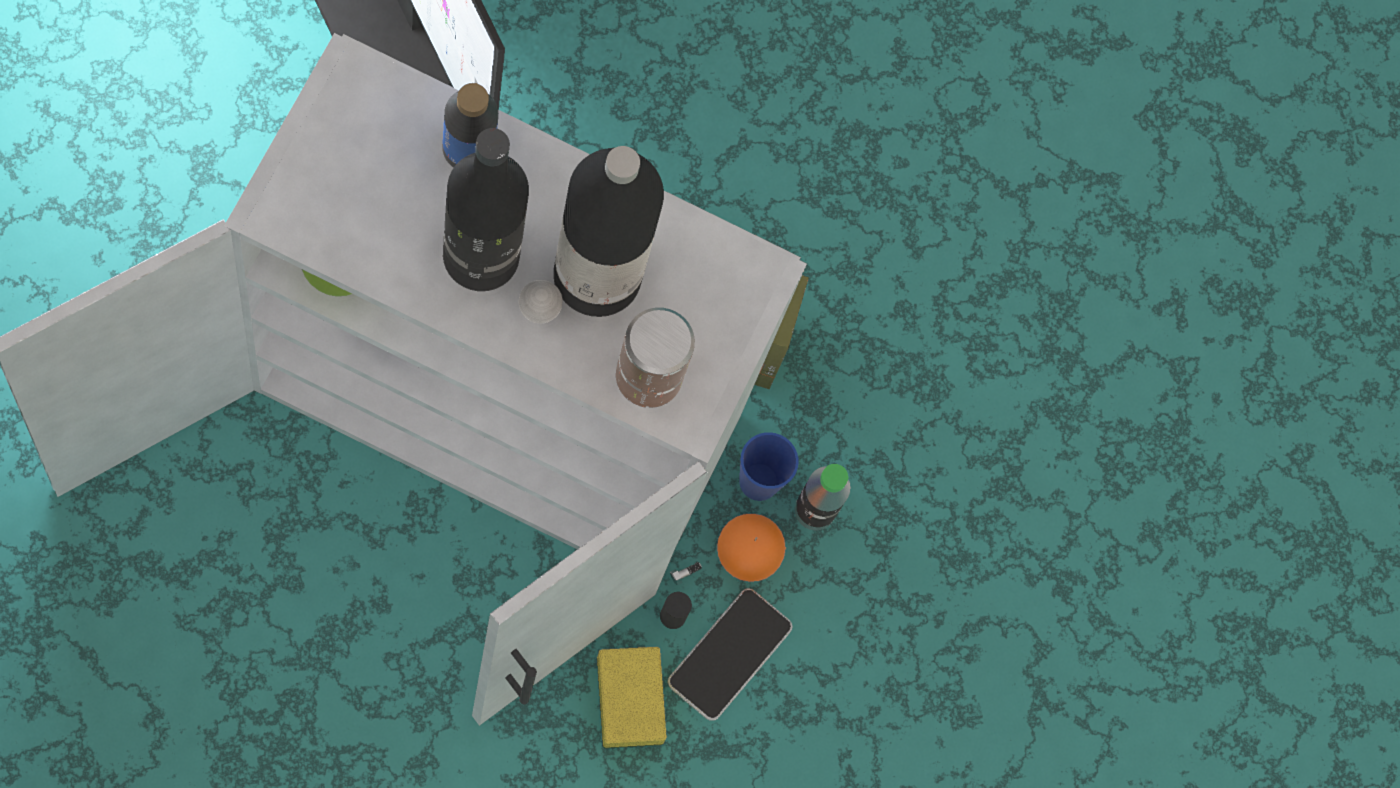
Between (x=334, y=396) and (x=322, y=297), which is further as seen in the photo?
(x=334, y=396)

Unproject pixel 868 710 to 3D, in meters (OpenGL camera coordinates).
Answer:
(0.194, -0.365, -3.334)

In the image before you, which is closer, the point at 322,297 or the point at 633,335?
the point at 633,335

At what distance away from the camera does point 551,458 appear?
3.082m

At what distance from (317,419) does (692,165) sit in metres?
0.552

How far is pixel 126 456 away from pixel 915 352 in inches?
36.85

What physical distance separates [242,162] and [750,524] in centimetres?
74.9

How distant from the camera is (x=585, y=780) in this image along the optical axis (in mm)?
3276

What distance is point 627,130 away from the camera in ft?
11.501

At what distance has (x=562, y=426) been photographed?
2953 mm

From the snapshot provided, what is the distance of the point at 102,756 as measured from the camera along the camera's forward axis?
3226mm

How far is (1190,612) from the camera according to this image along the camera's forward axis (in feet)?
11.185

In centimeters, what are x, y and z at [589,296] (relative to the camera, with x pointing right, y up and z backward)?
(-10.7, 9.4, -279.2)

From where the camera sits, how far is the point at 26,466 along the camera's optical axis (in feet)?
10.859

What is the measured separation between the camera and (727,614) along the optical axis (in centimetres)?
334.0

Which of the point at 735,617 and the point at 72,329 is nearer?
the point at 72,329

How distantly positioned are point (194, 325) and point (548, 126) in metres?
0.633
